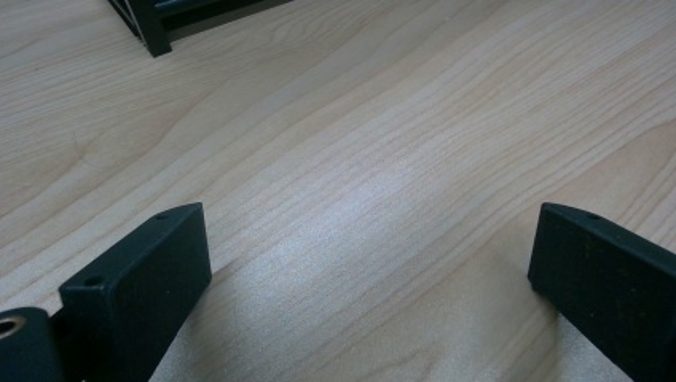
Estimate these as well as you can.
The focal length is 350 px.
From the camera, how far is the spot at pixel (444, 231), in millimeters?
Maybe 119 millimeters.
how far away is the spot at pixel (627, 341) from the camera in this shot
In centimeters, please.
Approximately 6.6 centimeters.
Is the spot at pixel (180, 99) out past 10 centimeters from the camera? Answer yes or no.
yes
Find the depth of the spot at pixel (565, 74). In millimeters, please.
Looks like 175 millimeters.
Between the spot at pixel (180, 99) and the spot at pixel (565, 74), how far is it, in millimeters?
Around 191 millimeters, point to point.
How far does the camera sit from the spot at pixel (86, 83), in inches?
It's about 6.7 inches away.
